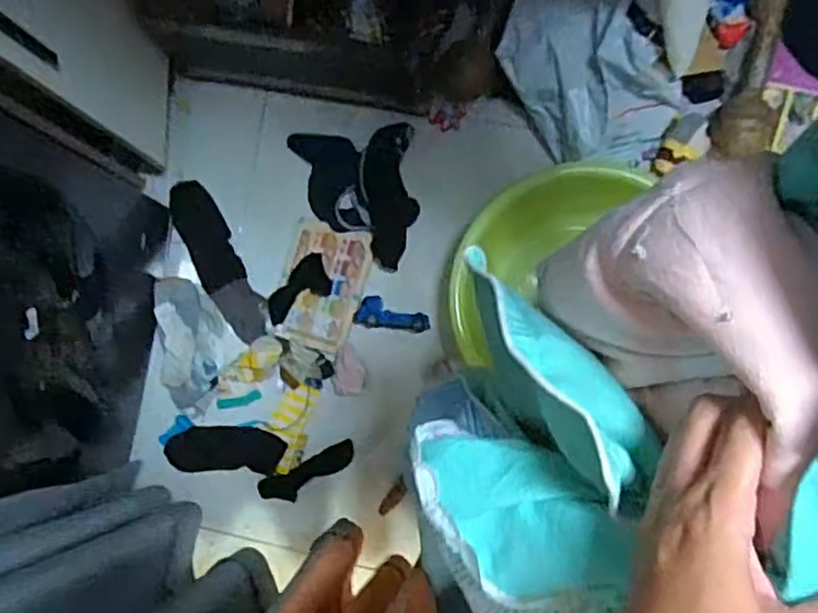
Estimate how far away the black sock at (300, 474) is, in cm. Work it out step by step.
Endpoints: (261, 497), (354, 452)
True size ≈ 18.5 cm
Apparent size = √((354 − 261)² + (497 − 452)²) = 103 px
Focal length ≈ 710 px
Distance from the camera = focal length × true size / apparent size = 710 × 18.5 / 103 = 127.5 cm
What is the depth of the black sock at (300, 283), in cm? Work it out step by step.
Endpoints: (267, 307), (325, 270)
True size ≈ 12.1 cm
Apparent size = √((325 − 267)² + (307 − 270)²) = 69 px
Distance from the camera = focal length × true size / apparent size = 710 × 12.1 / 69 = 124.5 cm
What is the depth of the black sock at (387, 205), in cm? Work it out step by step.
Endpoints: (385, 125), (397, 270)
True size ≈ 25.2 cm
Apparent size = √((397 − 385)² + (270 − 125)²) = 145 px
Distance from the camera = focal length × true size / apparent size = 710 × 25.2 / 145 = 123.4 cm
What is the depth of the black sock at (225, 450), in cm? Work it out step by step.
Endpoints: (163, 447), (286, 452)
True size ≈ 22.0 cm
Apparent size = √((286 − 163)² + (452 − 447)²) = 123 px
Distance from the camera = focal length × true size / apparent size = 710 × 22.0 / 123 = 127.0 cm
